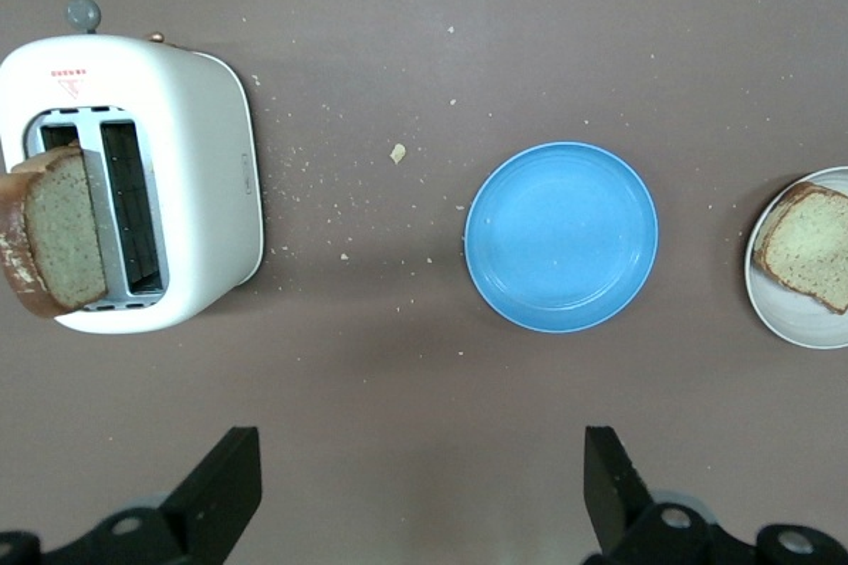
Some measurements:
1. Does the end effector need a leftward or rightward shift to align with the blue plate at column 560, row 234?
right
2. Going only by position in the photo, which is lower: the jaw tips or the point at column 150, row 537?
the point at column 150, row 537
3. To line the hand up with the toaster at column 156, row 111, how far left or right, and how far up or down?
21 cm left and 13 cm up
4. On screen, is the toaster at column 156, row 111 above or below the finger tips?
above
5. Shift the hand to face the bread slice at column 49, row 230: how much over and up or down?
26 cm left and 5 cm up
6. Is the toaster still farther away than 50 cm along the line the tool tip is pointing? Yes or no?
no
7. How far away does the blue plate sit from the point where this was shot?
58 cm
